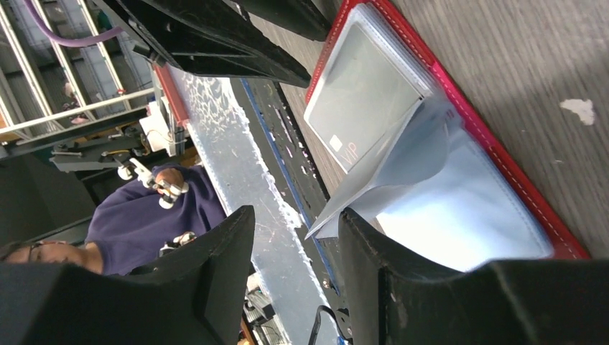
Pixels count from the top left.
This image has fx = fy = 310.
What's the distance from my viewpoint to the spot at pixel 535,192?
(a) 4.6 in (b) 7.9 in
a
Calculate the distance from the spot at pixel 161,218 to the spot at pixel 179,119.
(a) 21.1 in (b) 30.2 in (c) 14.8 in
a
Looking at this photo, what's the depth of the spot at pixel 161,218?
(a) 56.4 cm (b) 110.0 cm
b
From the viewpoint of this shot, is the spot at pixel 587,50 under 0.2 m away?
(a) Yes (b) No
a
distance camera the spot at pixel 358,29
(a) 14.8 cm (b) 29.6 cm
a
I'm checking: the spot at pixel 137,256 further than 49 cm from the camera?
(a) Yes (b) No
a
